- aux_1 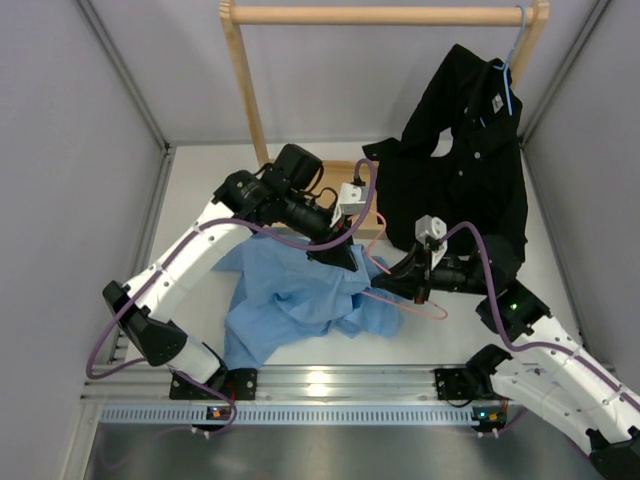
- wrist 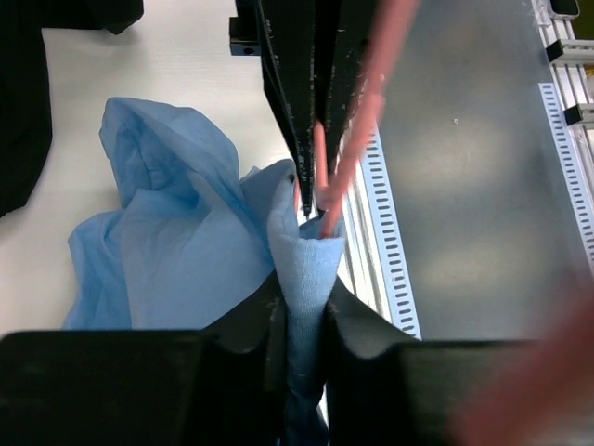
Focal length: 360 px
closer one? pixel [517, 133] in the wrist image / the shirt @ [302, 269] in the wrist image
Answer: The shirt @ [302, 269] in the wrist image.
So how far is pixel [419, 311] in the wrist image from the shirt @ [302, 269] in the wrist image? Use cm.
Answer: 43.8 cm.
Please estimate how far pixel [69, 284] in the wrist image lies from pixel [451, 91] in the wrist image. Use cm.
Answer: 59.9 cm.
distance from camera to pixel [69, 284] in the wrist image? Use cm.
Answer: 38.3 cm.
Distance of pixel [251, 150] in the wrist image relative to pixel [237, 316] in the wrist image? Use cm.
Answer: 40.1 cm.
